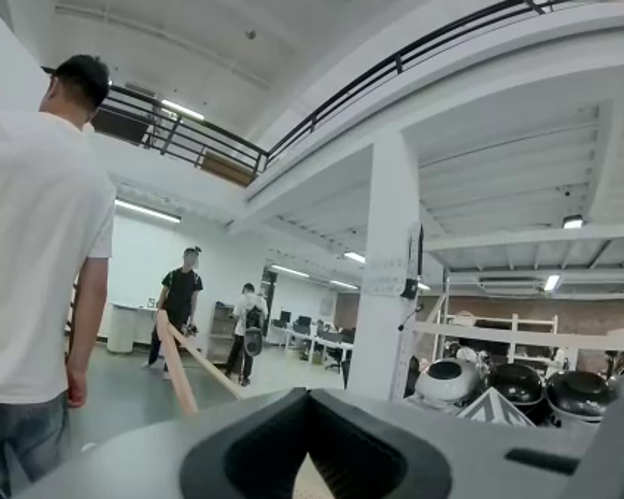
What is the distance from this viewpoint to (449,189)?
226.0 centimetres

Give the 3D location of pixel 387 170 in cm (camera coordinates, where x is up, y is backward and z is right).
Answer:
(51.8, -138.3, 48.3)

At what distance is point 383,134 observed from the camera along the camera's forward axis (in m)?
1.498

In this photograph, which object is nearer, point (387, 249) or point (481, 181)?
point (387, 249)

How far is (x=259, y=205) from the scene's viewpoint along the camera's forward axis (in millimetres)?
2935

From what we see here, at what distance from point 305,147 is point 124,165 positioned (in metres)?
2.325

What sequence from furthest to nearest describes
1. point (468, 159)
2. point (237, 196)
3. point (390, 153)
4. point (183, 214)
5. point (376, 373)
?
1. point (183, 214)
2. point (237, 196)
3. point (468, 159)
4. point (390, 153)
5. point (376, 373)

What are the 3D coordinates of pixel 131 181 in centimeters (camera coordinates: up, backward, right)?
(96.4, -243.1, -233.5)

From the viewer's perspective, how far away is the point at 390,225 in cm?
124.8

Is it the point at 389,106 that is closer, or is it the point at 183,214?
the point at 389,106

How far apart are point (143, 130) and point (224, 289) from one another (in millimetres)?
3141

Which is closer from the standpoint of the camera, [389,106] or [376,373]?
[376,373]

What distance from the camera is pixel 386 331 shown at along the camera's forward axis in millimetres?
1076

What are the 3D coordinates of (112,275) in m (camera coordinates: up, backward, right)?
(-0.330, -2.914, -3.289)

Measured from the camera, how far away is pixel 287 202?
2699 millimetres

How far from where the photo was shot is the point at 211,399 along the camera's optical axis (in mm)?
2112

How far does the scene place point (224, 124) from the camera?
238.35 inches

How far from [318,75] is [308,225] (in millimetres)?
2663

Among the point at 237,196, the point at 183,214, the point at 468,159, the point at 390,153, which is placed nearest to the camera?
the point at 390,153

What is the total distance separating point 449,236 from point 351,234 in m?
1.651

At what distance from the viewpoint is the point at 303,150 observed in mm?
2189

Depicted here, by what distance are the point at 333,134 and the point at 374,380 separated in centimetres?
193.7

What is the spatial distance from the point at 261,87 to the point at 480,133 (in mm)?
5183
